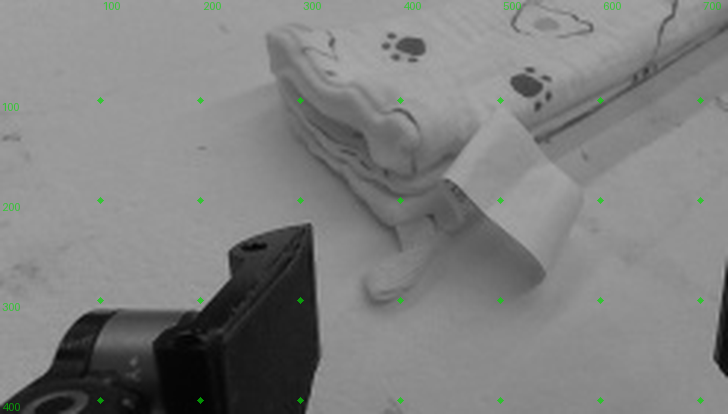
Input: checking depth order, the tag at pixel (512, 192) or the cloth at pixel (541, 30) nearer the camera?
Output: the tag
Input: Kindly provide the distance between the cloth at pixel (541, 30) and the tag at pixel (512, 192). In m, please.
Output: 0.084 m
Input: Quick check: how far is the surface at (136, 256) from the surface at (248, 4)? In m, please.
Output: 0.129 m
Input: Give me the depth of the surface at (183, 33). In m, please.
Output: 0.257 m
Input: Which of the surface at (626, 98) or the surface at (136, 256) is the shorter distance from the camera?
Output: the surface at (136, 256)
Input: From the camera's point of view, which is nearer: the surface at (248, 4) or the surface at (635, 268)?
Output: the surface at (635, 268)
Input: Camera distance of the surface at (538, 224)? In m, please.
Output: 0.174 m
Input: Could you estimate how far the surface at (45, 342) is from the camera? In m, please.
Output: 0.169 m
